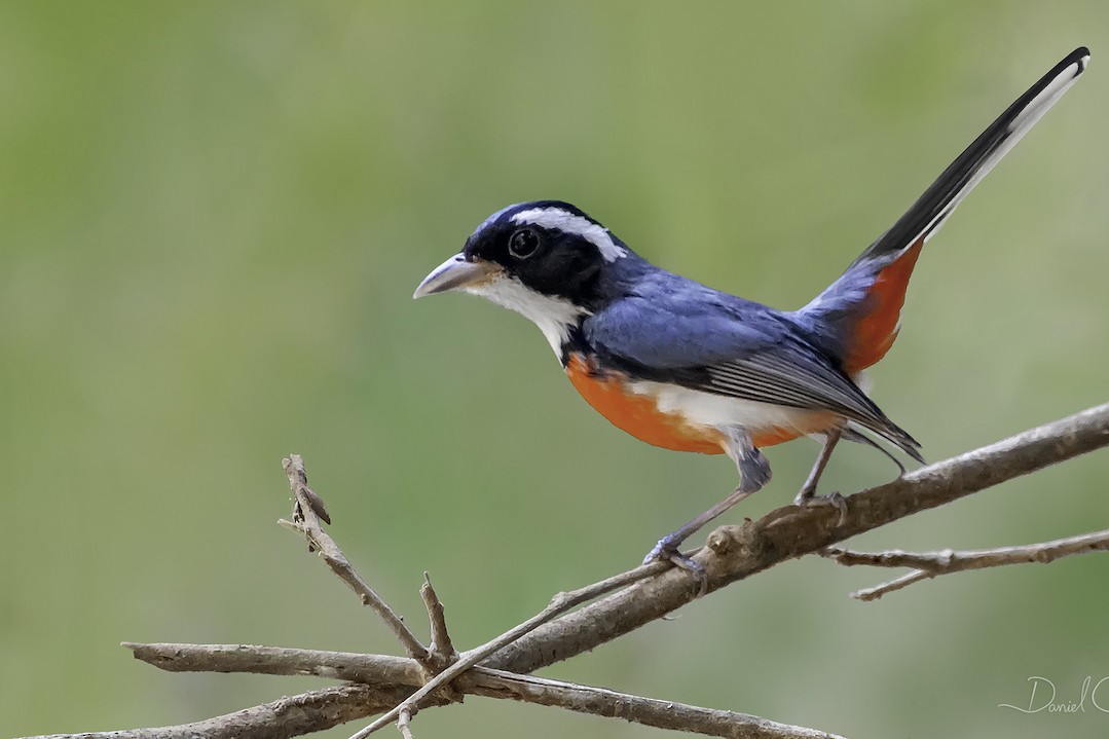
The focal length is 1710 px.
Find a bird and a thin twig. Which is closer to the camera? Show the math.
Bird: pixel (715, 333), depth ≈ 28.3 cm
Thin twig: pixel (335, 558), depth ≈ 23.9 cm
Compare the depths: 23.9 < 28.3
Answer: thin twig
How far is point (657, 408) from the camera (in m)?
0.279
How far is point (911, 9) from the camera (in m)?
0.369
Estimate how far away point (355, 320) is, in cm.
35.3
